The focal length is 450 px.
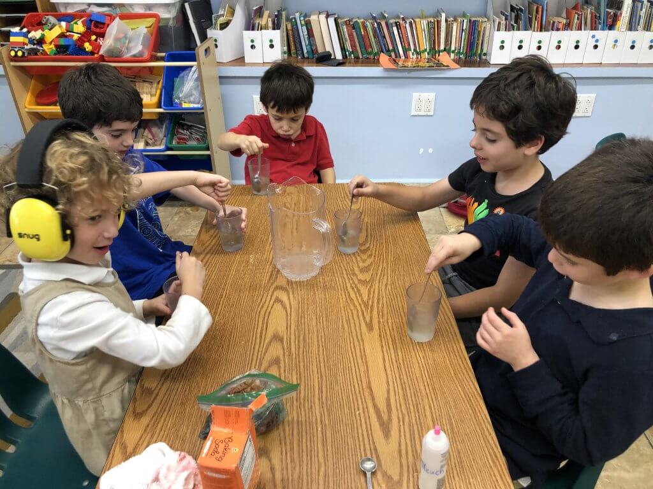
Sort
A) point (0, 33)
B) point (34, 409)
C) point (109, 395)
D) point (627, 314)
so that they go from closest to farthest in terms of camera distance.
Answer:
point (627, 314), point (109, 395), point (34, 409), point (0, 33)

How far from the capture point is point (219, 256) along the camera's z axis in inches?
51.8

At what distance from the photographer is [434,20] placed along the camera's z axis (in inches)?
121

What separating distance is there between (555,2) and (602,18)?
1.16ft

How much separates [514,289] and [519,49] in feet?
7.93

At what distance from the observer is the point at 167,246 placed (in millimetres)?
1727

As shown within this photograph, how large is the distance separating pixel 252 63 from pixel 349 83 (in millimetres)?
680

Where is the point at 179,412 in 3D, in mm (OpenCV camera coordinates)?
(-273, 312, 838)

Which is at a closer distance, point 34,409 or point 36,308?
point 36,308

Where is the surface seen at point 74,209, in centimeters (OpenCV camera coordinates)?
(-49, -7, 87)

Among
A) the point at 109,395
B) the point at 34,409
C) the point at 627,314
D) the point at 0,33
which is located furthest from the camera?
the point at 0,33

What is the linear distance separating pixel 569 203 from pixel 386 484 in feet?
1.88

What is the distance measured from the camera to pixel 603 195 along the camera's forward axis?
2.52 ft

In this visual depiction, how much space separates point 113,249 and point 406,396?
1052 mm

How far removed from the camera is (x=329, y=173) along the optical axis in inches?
87.0

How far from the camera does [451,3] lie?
3.19 m

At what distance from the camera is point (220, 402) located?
2.36 ft

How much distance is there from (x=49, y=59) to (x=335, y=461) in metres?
3.02

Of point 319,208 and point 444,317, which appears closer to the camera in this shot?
point 444,317

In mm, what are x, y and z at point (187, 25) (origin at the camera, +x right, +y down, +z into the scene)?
(-959, -1515, 3121)

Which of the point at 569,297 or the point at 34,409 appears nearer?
the point at 569,297

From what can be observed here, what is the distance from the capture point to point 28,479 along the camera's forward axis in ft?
3.38

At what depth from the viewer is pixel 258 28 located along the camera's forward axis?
3033 millimetres
